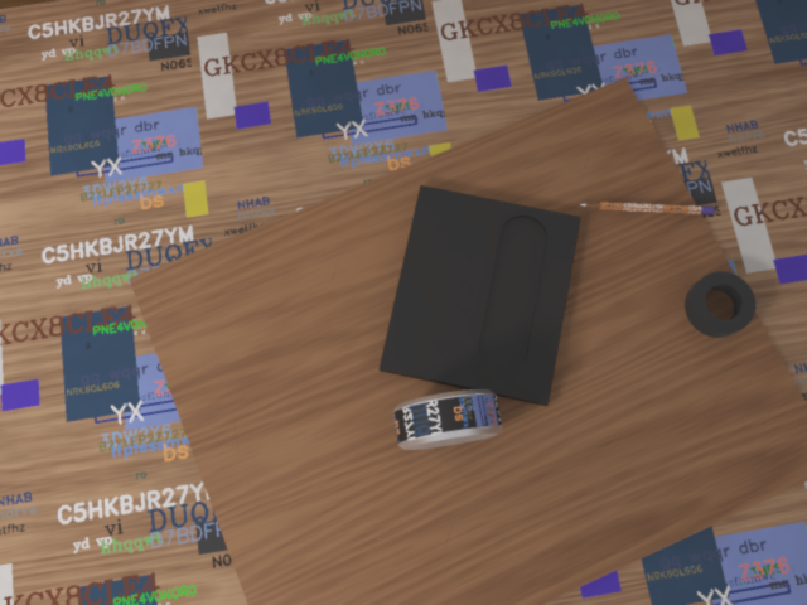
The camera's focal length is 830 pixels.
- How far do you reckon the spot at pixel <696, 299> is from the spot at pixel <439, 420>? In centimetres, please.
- 26 cm
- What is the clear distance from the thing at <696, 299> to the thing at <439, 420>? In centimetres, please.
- 19 cm
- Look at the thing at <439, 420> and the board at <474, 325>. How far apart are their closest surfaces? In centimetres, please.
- 1 cm
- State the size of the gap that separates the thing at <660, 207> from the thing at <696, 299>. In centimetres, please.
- 6 cm
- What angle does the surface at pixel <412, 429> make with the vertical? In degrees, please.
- 45 deg
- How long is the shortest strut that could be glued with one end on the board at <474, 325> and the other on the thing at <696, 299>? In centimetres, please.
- 10 cm
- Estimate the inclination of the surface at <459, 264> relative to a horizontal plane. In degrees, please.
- 0 deg
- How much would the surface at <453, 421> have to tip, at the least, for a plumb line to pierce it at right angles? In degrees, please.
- 2 deg
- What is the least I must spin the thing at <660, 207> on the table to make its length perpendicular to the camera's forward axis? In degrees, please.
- 3 deg
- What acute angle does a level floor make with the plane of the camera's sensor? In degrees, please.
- 14 deg
